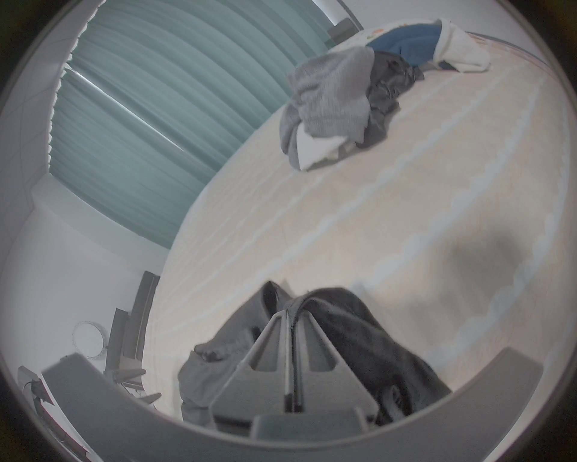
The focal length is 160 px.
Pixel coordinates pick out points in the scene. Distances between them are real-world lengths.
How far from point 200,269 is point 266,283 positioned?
31.2 centimetres

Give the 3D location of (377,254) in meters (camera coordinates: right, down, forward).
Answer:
(0.076, 0.020, 0.120)

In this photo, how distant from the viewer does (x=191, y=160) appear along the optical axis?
1.294m

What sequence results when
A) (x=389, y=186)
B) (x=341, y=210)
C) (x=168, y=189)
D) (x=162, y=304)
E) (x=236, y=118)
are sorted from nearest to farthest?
1. (x=389, y=186)
2. (x=341, y=210)
3. (x=162, y=304)
4. (x=236, y=118)
5. (x=168, y=189)

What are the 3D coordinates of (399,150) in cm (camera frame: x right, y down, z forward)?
(13.1, -9.6, 14.7)

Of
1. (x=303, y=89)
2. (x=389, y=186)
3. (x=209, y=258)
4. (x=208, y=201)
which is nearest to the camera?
(x=389, y=186)

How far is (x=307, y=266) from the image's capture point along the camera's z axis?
0.164 metres

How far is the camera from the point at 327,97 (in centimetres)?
14.8

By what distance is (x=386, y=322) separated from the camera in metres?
0.092

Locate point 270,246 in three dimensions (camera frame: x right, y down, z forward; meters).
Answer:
(-0.026, 0.022, 0.223)

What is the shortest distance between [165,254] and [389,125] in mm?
2823

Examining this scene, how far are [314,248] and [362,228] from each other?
55 millimetres

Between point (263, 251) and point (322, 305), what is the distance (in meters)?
0.140

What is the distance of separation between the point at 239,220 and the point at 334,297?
0.926 feet

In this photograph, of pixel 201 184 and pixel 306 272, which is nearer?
pixel 306 272

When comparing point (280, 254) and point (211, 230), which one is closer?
point (280, 254)

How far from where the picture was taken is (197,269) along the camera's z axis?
396 millimetres

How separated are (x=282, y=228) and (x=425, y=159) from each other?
0.196 meters

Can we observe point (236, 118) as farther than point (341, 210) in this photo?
Yes

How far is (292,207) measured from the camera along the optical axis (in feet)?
0.757

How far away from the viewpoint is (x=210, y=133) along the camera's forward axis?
1.163 metres

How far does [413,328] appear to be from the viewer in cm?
7.8

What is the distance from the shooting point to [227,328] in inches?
6.51
